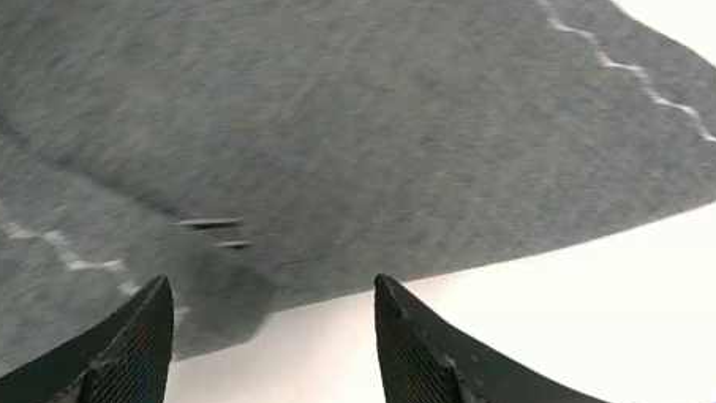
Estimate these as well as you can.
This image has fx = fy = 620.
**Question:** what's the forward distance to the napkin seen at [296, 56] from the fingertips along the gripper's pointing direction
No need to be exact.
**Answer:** 83 millimetres

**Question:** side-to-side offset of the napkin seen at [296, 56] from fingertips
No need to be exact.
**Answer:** 8 millimetres right

